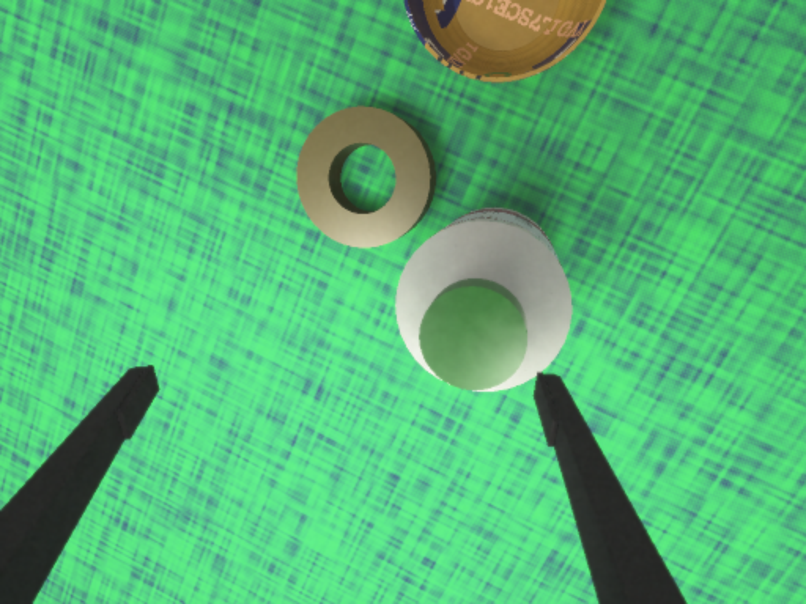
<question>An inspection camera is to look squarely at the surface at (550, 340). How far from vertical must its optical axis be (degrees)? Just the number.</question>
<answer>55</answer>
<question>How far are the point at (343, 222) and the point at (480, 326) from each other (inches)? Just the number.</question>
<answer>5</answer>
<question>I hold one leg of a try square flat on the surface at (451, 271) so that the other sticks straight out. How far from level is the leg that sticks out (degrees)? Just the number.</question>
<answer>34</answer>
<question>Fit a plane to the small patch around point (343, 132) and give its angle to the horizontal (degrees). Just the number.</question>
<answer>0</answer>
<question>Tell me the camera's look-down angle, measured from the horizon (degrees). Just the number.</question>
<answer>73</answer>
